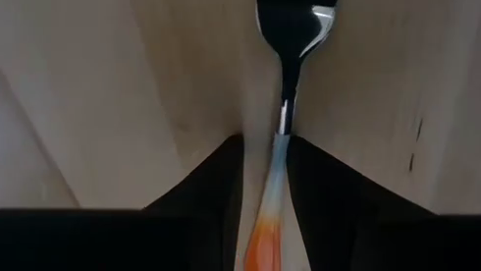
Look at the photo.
To aim directly at the orange handle at 264,246, the end effector must shift, in its own camera frame, down.
The distance between the lens and the orange handle at 264,246 is five inches.
